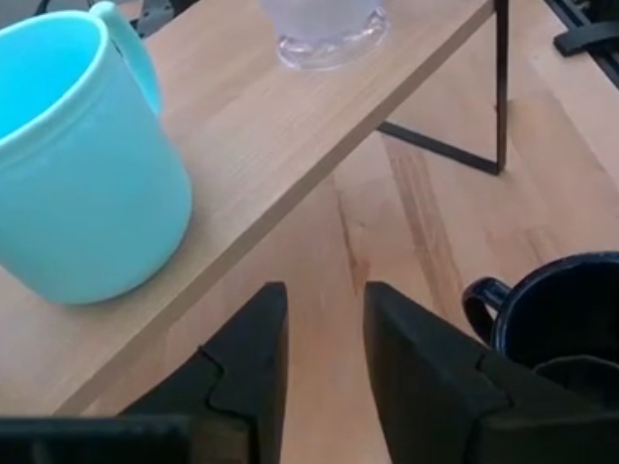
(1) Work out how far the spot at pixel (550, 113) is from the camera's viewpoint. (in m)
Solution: 0.434 meters
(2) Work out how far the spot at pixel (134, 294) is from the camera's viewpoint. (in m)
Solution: 0.220 meters
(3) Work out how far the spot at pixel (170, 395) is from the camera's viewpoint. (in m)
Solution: 0.062 meters
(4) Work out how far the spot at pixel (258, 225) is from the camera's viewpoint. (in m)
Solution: 0.233 meters
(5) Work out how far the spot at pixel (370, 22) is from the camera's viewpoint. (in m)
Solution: 0.279 meters
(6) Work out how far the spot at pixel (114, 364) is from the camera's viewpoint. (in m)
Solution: 0.205 meters
